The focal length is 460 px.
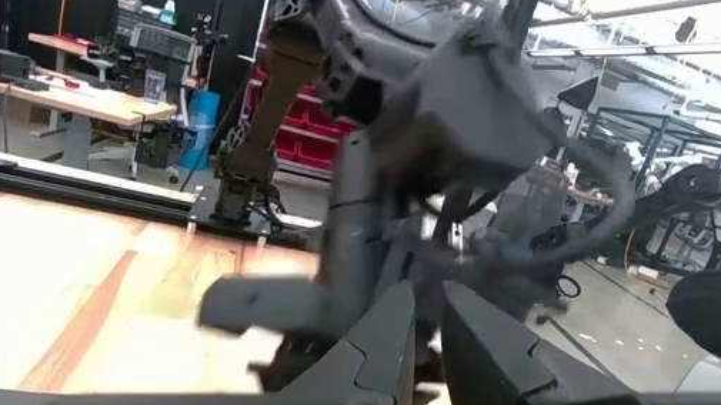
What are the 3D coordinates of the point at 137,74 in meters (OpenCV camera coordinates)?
(-1.164, -0.668, 2.521)

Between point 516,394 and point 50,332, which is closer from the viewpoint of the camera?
point 516,394

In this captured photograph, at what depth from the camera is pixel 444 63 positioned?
19.5 cm

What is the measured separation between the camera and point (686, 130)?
14.121 feet

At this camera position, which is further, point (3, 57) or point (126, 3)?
point (126, 3)

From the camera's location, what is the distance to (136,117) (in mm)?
1882

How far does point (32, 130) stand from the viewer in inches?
139.30

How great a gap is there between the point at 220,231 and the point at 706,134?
5.07 metres

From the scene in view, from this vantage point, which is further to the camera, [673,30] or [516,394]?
[673,30]

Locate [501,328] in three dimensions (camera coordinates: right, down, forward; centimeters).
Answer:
(2.4, 2.2, 7.6)

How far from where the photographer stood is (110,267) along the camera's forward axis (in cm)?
55.0

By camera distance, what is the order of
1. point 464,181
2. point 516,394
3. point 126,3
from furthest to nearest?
1. point 126,3
2. point 464,181
3. point 516,394

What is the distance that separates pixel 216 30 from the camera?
389.4 centimetres

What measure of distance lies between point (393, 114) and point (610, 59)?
208.36 inches

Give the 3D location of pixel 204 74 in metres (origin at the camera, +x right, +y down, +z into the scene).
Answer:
(-1.259, -1.036, 3.887)

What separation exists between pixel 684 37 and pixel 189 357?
17.917 feet

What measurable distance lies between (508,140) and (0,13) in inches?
178.73

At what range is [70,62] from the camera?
3.56 metres

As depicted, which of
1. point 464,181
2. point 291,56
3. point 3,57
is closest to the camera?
point 464,181

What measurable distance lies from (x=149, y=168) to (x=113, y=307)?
221.7 centimetres

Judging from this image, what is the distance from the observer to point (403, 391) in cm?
6.8

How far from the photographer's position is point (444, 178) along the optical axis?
0.681 ft

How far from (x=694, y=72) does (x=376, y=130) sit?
18.009ft
